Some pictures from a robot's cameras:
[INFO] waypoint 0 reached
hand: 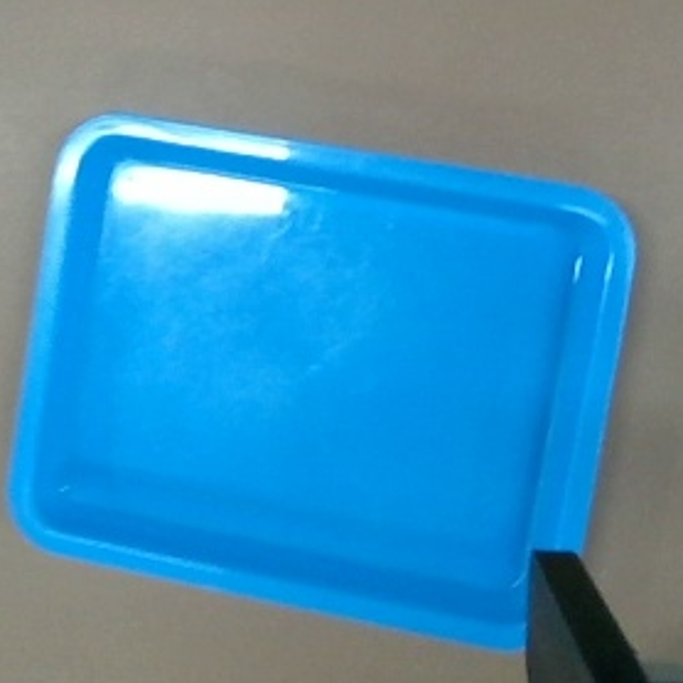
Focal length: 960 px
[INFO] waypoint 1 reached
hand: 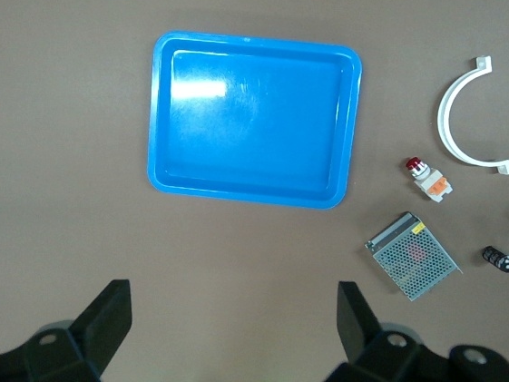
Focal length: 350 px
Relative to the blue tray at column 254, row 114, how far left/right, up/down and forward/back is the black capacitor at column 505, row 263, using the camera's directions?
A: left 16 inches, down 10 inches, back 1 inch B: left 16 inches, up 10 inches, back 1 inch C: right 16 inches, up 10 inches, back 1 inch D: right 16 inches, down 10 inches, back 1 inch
D

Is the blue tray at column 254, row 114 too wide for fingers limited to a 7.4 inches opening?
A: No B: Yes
B

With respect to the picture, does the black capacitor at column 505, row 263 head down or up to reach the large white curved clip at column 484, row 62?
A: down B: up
B

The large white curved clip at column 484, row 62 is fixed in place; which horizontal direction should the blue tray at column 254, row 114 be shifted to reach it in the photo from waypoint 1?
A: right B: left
A

